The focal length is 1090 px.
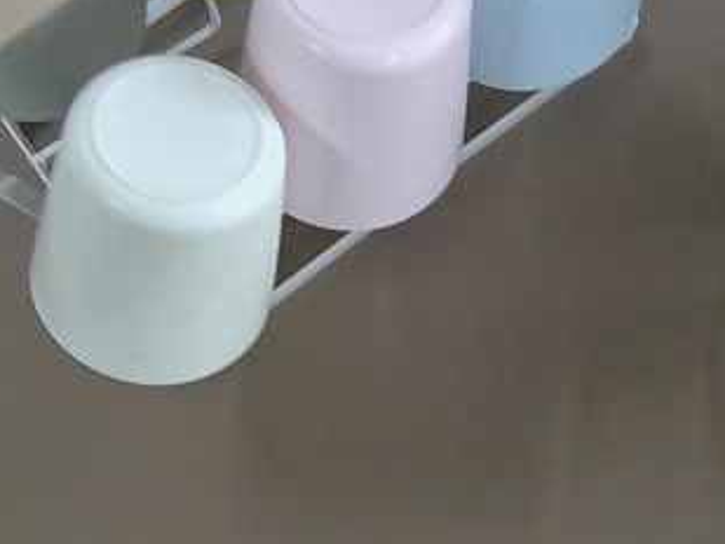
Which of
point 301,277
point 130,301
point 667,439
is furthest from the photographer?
point 301,277

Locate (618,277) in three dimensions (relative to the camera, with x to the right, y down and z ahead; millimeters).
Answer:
(110, 2, 464)

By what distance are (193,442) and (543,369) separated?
0.497 ft

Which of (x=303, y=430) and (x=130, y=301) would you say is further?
(x=303, y=430)

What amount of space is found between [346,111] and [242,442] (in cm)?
20.0

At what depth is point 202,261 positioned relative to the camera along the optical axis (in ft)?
0.975

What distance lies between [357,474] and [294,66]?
0.209m

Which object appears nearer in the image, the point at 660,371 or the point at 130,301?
the point at 130,301

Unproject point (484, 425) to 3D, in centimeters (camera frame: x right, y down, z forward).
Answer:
(5.1, 6.5, 45.6)

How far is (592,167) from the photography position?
0.476 metres

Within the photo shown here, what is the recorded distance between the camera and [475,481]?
1.480 feet

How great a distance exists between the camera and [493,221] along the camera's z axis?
0.476m

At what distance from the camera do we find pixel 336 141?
32.1 centimetres

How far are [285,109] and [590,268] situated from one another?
197 millimetres

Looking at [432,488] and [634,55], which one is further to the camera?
[634,55]

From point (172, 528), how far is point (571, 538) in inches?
6.53

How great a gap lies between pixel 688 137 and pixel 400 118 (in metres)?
0.206

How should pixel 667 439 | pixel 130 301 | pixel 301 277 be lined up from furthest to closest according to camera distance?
pixel 301 277 > pixel 667 439 > pixel 130 301

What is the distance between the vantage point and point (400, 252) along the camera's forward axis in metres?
0.478

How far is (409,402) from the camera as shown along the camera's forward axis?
462mm

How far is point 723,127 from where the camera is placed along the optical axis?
0.473 meters

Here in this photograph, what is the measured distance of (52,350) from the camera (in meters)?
0.489

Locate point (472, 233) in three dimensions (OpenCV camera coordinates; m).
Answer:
(0.048, -0.017, 0.476)
